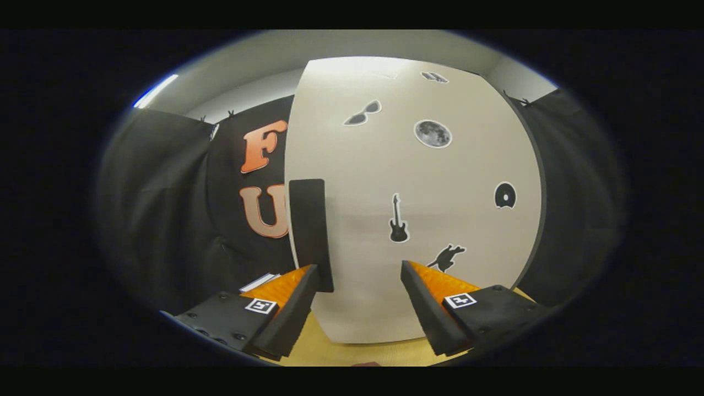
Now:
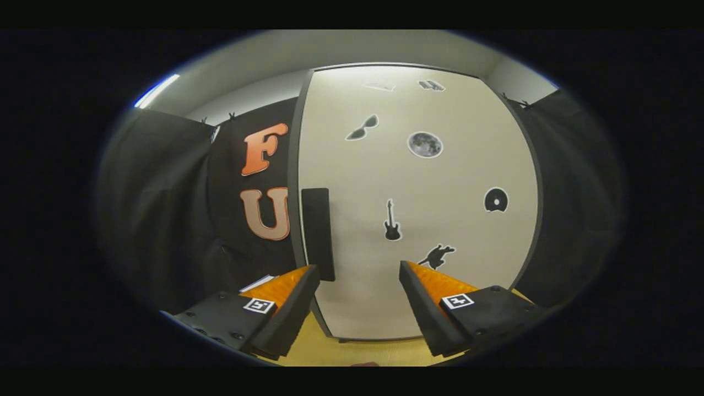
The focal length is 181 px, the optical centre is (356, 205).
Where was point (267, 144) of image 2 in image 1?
[267, 140]
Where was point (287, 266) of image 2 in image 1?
[288, 266]
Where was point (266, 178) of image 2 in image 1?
[266, 175]
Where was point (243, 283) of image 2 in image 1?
[244, 283]
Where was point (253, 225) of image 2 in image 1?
[253, 223]
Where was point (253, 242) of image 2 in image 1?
[254, 240]
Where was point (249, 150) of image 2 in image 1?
[248, 147]
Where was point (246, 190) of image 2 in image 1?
[246, 188]
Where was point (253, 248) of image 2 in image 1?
[254, 247]
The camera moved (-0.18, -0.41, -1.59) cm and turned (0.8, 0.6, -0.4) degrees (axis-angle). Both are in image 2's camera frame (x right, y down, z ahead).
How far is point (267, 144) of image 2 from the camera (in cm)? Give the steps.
Same point in image 1: (267, 140)
Lens distortion: too large to triangulate
Depth by eye: about 68.0 cm
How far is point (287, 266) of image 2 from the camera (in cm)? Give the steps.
Same point in image 1: (288, 266)
Lens distortion: too large to triangulate
Depth by eye: about 70.1 cm
